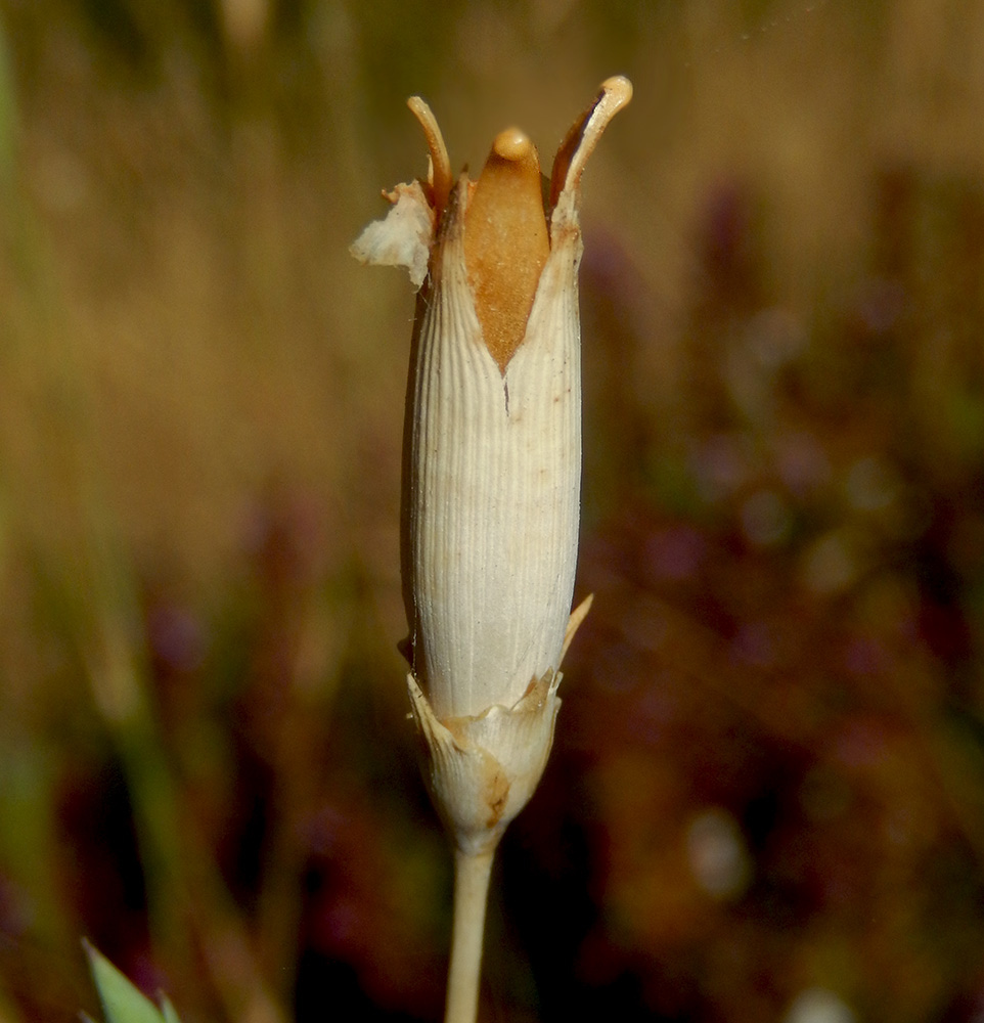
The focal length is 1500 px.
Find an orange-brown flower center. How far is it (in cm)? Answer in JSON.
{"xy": [505, 242], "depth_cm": 5.0}
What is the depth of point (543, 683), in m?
0.055
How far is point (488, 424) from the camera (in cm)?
5.1
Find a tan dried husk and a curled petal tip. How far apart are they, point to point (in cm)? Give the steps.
Tan dried husk: at (488, 496), depth ~ 5.2 cm
Curled petal tip: at (587, 134), depth ~ 5.0 cm
Gap in the image plane ~ 1.2 cm
Depth gap = 5.2 - 5.0 = 0.2 cm
Distance = sqrt(gap in the image plane**2 + depth gap**2) = sqrt(1.2**2 + 0.2**2) = 1.2 cm
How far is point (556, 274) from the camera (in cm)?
5.0
